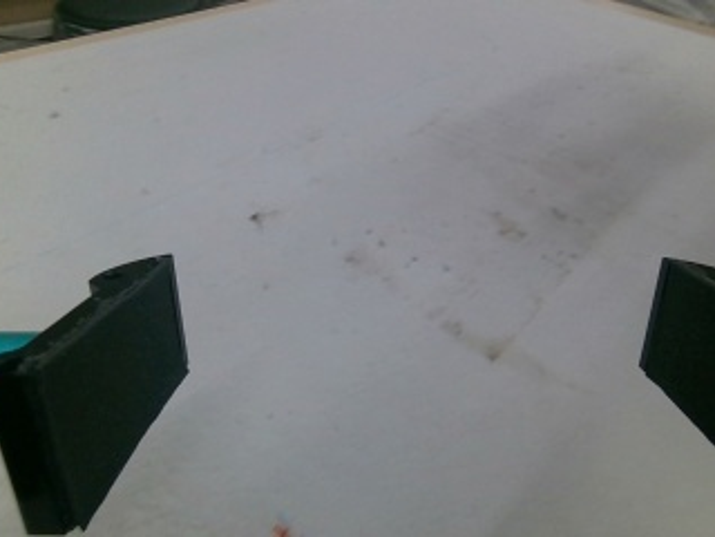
Prompt: Which of these two is further from the camera: pixel x=624, y=453, pixel x=16, y=159?
Response: pixel x=16, y=159

Prompt: From this vantage point, how far off is pixel x=646, y=477 (millimeters)? Number only.
Response: 145

Prompt: Of the two, pixel x=494, y=30 and pixel x=25, y=88, which is closest to the camera?
Response: pixel x=25, y=88

Prompt: Depth reading at pixel x=488, y=106 (millimeters)? Number only.
Response: 320

Prompt: Depth to pixel x=269, y=296, please. Use millimeters. Number only.
Response: 190

Prompt: Could you tell me how far apart pixel x=16, y=159 and pixel x=494, y=30 really are (millimeters)? Number only.
Response: 382

Prompt: Find the real distance, not the image one, between pixel x=488, y=106 and pixel x=25, y=88. Use millimeters. Number only.
Response: 292

